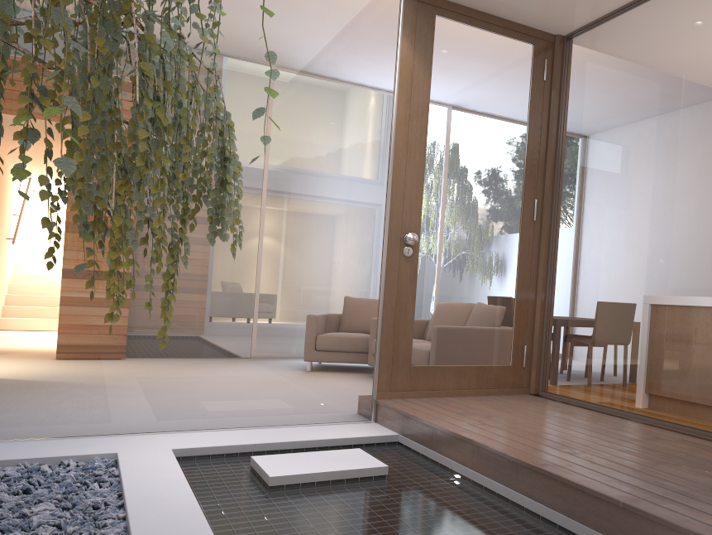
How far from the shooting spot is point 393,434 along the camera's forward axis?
3.90m

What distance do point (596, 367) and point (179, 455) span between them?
88.8 inches

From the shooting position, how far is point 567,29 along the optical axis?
179 inches

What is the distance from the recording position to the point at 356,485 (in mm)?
3026

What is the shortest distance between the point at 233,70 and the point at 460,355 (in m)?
2.07

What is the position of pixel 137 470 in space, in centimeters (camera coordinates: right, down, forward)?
(-83, 83, 315)

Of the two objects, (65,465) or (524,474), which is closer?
(524,474)

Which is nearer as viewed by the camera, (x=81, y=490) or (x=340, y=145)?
(x=81, y=490)

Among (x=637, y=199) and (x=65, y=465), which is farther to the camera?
(x=637, y=199)

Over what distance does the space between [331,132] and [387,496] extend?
2189 mm

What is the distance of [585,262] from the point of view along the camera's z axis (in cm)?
422

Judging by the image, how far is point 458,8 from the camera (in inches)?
176

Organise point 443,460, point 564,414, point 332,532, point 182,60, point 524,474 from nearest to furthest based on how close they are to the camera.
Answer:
1. point 182,60
2. point 332,532
3. point 524,474
4. point 443,460
5. point 564,414

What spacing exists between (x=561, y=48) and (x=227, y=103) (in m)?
2.17

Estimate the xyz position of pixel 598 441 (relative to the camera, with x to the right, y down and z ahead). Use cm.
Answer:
(109, 80, 299)

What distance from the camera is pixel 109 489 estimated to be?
296cm

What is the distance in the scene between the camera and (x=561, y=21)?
4441 millimetres

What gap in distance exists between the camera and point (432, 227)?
440cm

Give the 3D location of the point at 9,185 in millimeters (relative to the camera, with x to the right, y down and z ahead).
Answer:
(-1500, -358, 3779)

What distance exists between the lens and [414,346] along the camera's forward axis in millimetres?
4360

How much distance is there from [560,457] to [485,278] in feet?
6.44

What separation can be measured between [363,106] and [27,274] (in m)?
1.84

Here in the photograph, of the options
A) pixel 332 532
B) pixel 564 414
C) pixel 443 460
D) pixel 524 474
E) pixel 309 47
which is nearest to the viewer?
pixel 332 532
